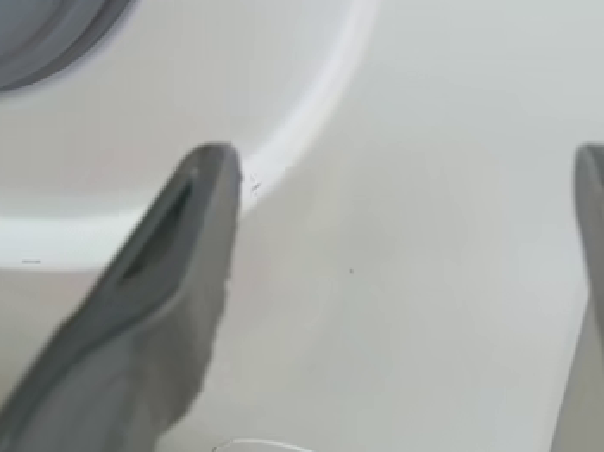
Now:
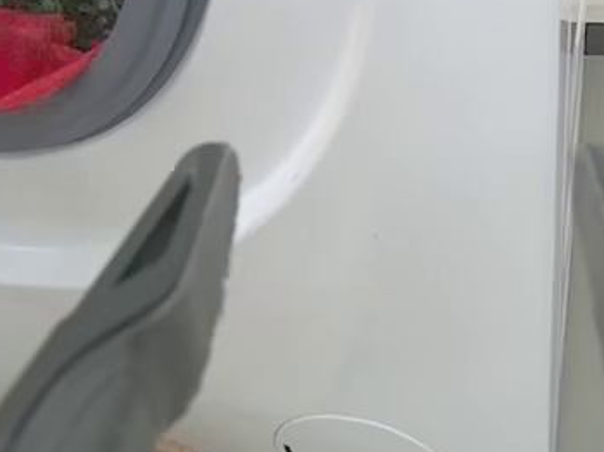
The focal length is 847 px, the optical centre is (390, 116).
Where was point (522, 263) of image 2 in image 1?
[539, 323]
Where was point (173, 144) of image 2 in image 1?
[110, 112]
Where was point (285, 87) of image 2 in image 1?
[257, 64]
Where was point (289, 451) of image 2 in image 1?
out of view
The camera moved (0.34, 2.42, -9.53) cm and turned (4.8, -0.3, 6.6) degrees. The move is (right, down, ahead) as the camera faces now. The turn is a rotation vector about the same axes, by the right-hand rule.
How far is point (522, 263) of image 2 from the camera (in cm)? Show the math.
In image 1: (539, 323)
Lens distortion: small
With the camera's turn undone = (539, 323) rotated by (-4.8, 0.3, -6.6) degrees = (575, 381)
Parallax in y = 381 − 263 = 118 px
Pixels from centre = 381 − 116 = 265 px
Depth = (focal length × move down − pixels from centre × move ahead) / parallax = (847 × 2.42 − 265 × (-9.53)) / 118 = (2049.74 − (-2525.45)) / 118 = 4575.19 / 118 = 38.8 cm
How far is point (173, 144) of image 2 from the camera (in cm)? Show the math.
In image 1: (110, 112)
Lens distortion: small
With the camera's turn undone = (110, 112) rotated by (-4.8, 0.3, -6.6) degrees = (119, 215)
Parallax in y = 215 − 144 = 71 px
Pixels from centre = 215 − 116 = 99 px
Depth = (focal length × move down − pixels from centre × move ahead) / parallax = (847 × 2.42 − 99 × (-9.53)) / 71 = (2049.74 − (-943.47)) / 71 = 2993.21 / 71 = 42.2 cm
